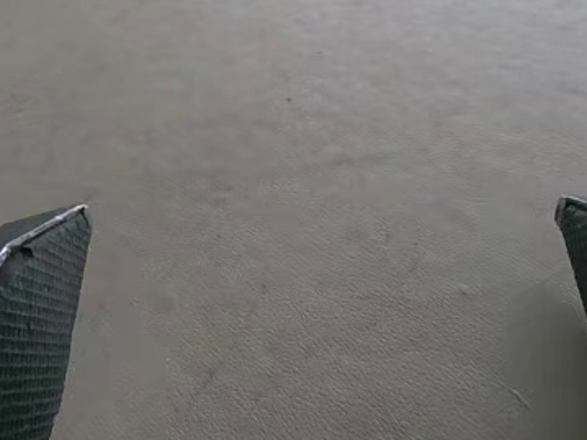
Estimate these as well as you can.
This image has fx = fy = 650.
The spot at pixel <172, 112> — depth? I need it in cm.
approx. 14 centimeters

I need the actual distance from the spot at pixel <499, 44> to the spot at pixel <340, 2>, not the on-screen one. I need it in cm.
approx. 4 centimeters

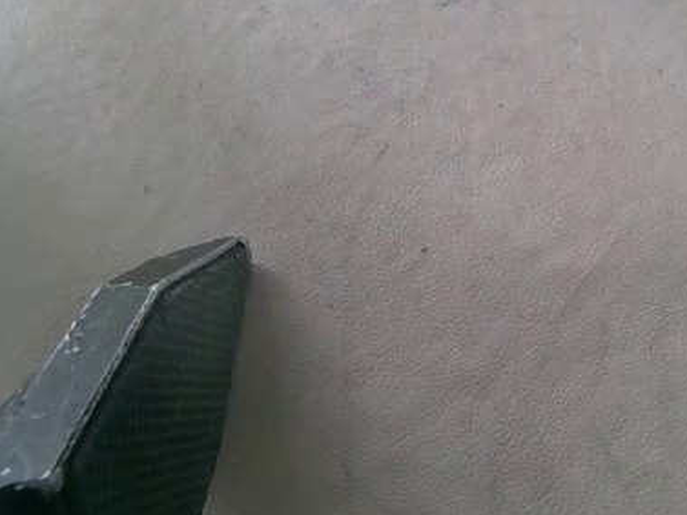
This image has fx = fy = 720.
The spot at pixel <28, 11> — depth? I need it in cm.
approx. 13 centimeters

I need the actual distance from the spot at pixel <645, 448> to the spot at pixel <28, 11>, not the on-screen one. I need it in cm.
approx. 12 centimeters

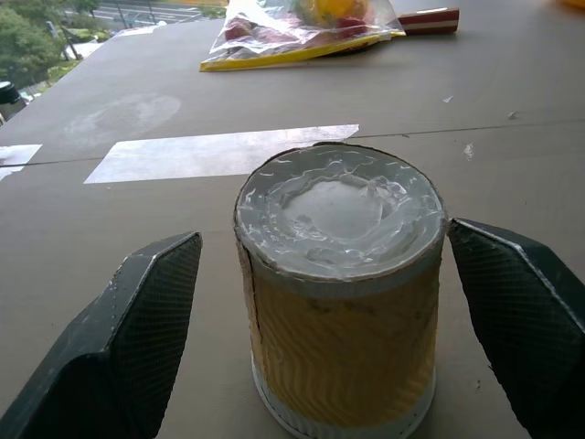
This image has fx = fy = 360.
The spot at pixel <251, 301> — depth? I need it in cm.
approx. 10 centimeters

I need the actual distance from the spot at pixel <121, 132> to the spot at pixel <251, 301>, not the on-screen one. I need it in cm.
approx. 28 centimeters

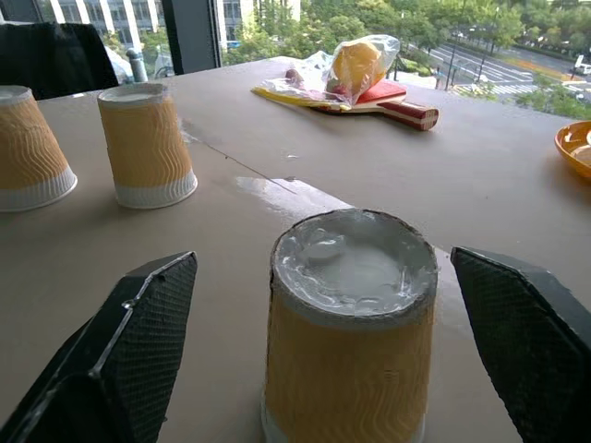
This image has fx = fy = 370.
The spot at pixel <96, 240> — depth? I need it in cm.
approx. 27 centimeters

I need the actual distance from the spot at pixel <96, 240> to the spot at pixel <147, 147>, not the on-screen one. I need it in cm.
approx. 8 centimeters

